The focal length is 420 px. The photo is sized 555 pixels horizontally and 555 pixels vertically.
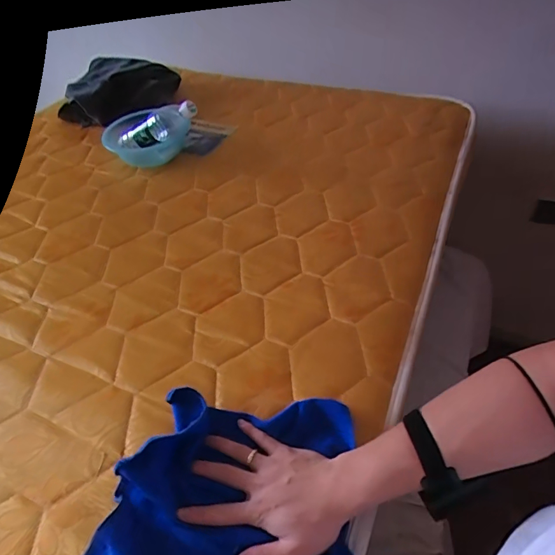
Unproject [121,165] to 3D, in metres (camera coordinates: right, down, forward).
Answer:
(-0.370, -0.267, 1.001)

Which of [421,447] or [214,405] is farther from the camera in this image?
[214,405]

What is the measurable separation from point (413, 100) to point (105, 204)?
0.849 m

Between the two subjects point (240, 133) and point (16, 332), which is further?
point (240, 133)

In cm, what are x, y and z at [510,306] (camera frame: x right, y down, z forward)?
(94.6, 11.8, 171.2)

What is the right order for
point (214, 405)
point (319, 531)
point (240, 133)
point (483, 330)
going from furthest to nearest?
point (483, 330), point (240, 133), point (214, 405), point (319, 531)

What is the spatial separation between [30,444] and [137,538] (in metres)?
0.202

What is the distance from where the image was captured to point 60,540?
0.434 metres

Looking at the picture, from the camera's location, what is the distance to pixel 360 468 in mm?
431

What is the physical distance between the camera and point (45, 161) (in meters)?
1.048

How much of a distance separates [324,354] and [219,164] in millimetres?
586

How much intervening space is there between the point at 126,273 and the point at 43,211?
0.283m

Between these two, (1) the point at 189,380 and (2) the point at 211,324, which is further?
(2) the point at 211,324

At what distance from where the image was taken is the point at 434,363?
49.46 inches

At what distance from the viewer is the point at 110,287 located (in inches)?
28.08

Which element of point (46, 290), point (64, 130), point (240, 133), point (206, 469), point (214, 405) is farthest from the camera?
point (64, 130)

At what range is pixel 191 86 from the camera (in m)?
1.279

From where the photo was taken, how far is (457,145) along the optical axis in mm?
1040

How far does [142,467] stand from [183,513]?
0.065 metres

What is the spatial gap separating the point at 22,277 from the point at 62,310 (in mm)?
130

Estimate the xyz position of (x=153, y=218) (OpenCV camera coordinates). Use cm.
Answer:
(-25.0, -11.9, 85.1)

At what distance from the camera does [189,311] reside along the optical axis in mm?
673

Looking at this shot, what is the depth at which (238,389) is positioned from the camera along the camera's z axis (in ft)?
1.842
